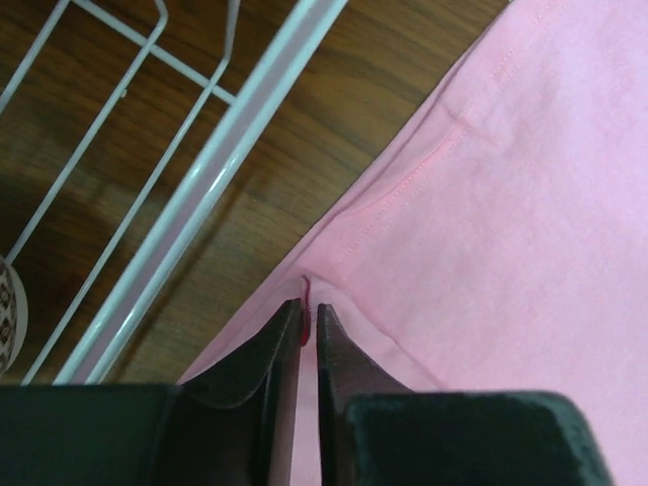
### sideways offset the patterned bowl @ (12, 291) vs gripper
left by 9.6 centimeters

